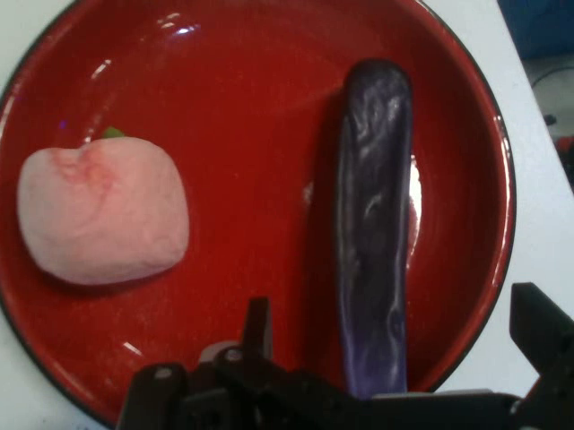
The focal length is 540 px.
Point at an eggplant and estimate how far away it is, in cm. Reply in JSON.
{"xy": [373, 175], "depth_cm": 24.4}
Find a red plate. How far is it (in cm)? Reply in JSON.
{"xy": [230, 82], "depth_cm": 28.7}
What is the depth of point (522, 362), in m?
0.28
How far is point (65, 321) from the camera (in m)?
0.25
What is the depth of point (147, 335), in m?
0.26
